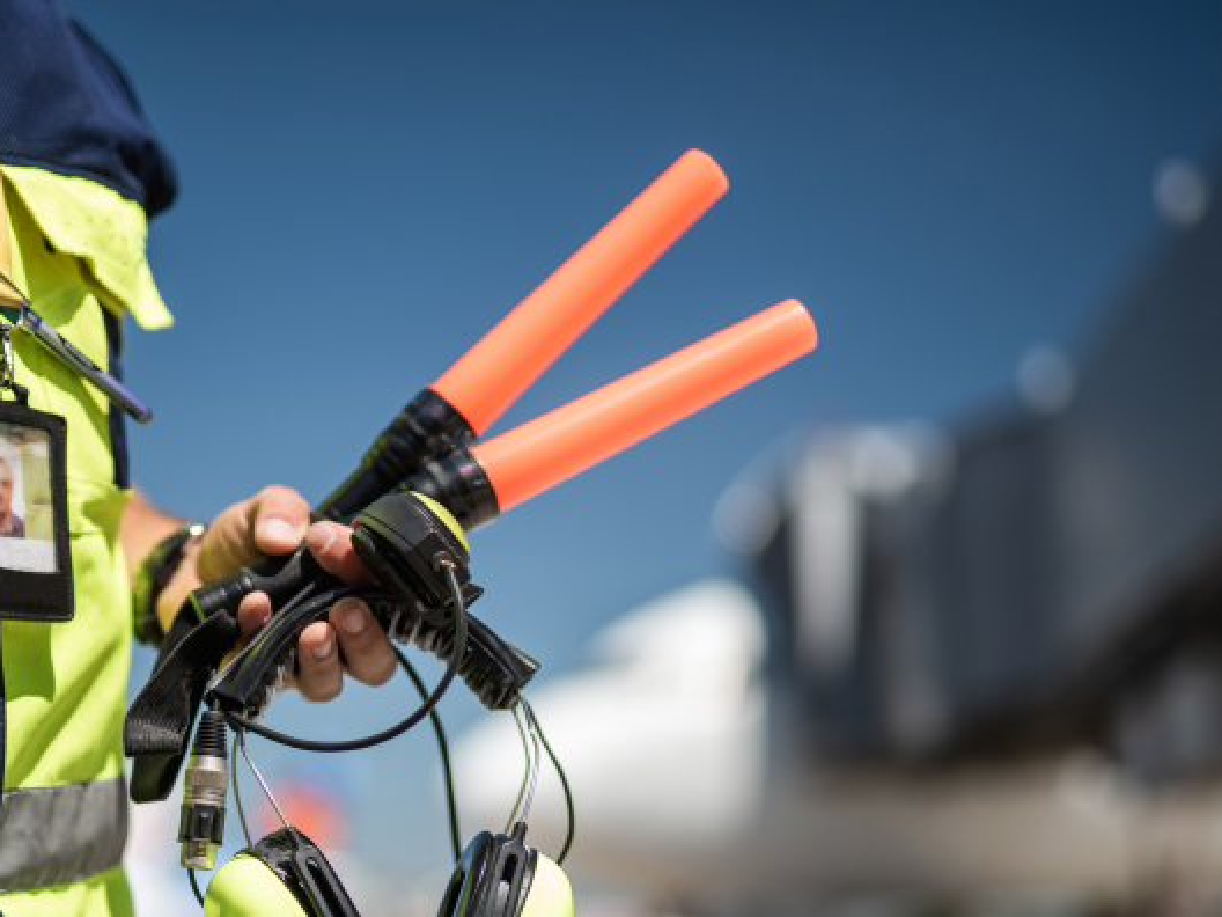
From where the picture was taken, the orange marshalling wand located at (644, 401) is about 979 mm away.
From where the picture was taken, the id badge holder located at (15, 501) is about 927 mm away.
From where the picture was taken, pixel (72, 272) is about 1052 mm away.
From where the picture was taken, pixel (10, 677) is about 929 mm away.
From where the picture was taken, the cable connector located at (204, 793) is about 857 mm away.
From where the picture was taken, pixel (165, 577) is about 1166 mm away.
